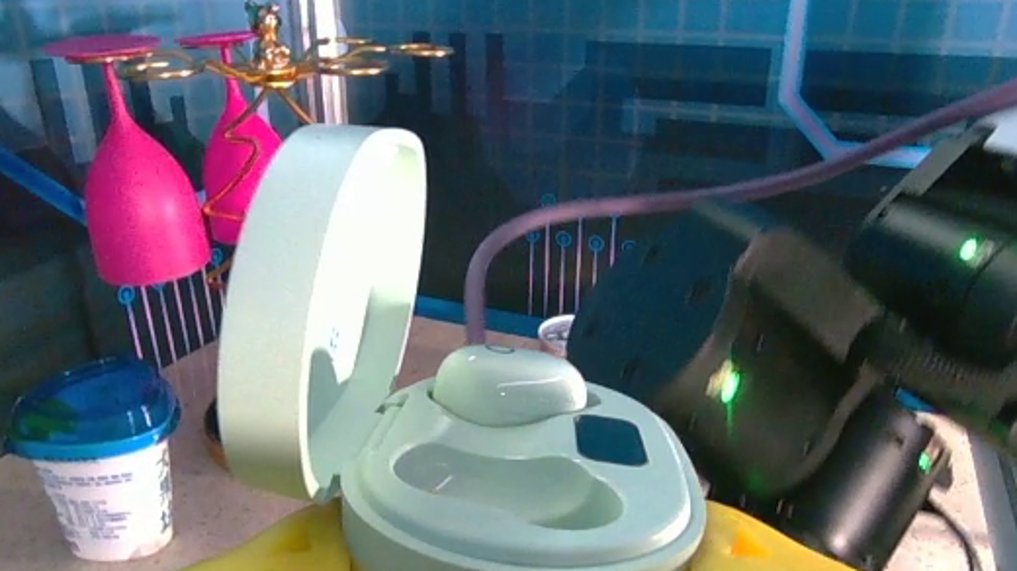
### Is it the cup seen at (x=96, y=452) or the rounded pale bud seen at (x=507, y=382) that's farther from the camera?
The cup

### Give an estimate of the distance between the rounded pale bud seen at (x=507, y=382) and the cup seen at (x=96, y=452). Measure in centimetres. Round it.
43cm

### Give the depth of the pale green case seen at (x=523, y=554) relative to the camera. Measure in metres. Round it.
0.07m

